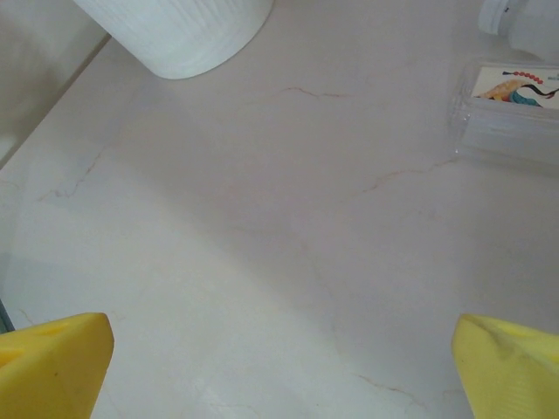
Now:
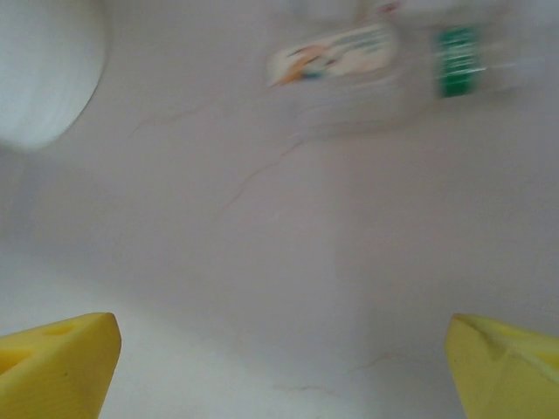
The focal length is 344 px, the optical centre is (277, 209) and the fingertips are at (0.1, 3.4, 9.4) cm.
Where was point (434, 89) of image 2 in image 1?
out of view
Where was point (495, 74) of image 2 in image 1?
out of view
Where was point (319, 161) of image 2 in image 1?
[473, 182]
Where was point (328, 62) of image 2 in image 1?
[543, 93]
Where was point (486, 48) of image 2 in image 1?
out of view
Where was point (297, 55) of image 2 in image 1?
[511, 76]
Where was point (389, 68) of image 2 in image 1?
out of view
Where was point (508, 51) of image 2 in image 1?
out of view
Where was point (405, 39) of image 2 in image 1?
out of view
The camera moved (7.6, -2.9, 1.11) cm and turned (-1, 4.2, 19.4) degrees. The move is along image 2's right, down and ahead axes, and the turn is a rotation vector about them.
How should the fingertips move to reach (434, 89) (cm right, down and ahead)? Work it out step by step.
Same point in image 1: out of view, so can't triangulate
Depth by eye ≈ 20.4 cm
Right of the camera = (x − centre x) × depth / focal length = (434 − 277) × 20.4 / 344 = 9.3 cm
Down from the camera = (y − centre y) × depth / focal length = (89 − 209) × 20.4 / 344 = -7.1 cm
From the fingertips = (right, down, depth) − fingertips = (9.3, -7.1, 20.4) − (0.1, 3.4, 9.4) = (9.2, -10.5, 11.0) cm
Would closing now pinch that exact spot? no
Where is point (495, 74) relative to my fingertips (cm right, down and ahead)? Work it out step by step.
Same point in image 1: out of view, so can't triangulate
Depth by eye ≈ 19.0 cm
Right of the camera ≈ 12.2 cm
Down from the camera ≈ -7.6 cm
From the fingertips = (right, down, depth) − fingertips = (12.2, -7.6, 19.0) − (0.1, 3.4, 9.4) = (12.1, -11.0, 9.6) cm
Would closing now pinch that exact spot? no
